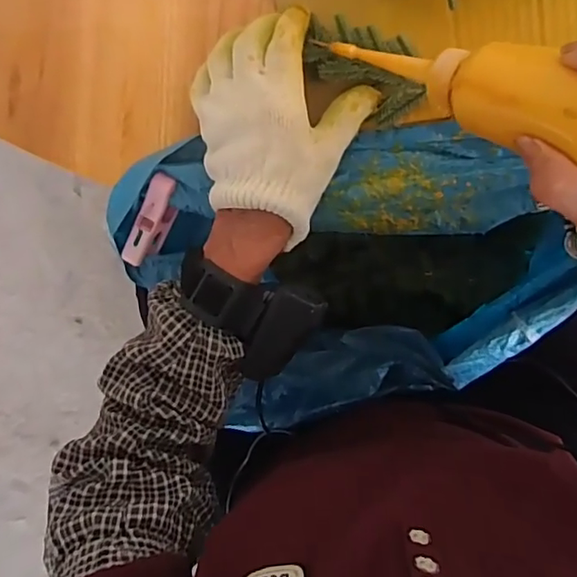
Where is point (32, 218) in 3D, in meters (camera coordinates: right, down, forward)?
(-0.547, -0.150, 1.180)

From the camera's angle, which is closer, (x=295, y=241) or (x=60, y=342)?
(x=295, y=241)

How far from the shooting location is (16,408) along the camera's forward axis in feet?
4.00

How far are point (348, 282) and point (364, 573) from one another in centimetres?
32.4

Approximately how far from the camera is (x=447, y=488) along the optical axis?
0.32 meters

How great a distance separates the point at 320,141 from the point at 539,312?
0.764ft

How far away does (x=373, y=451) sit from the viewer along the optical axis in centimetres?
37.5

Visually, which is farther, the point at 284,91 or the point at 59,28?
the point at 59,28

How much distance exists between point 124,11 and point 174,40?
0.141 ft

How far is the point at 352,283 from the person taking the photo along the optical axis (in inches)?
22.11

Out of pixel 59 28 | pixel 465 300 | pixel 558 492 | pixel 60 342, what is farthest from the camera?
pixel 60 342

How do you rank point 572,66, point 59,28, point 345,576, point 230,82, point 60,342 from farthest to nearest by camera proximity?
point 60,342
point 59,28
point 230,82
point 345,576
point 572,66

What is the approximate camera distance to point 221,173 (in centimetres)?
34.8

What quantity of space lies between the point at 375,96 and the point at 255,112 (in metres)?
0.08

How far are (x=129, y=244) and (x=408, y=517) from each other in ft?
0.86

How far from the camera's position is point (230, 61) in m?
0.34

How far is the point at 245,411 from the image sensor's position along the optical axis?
0.53 meters

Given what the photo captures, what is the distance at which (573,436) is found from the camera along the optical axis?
0.60 metres

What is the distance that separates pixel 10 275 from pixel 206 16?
0.99 metres

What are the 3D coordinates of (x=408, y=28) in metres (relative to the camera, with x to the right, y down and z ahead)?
(0.079, -0.172, 0.364)

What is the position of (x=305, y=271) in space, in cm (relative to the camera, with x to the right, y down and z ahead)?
(1.7, -1.7, 55.4)

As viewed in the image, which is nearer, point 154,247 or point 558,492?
point 558,492

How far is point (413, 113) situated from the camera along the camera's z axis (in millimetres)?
360
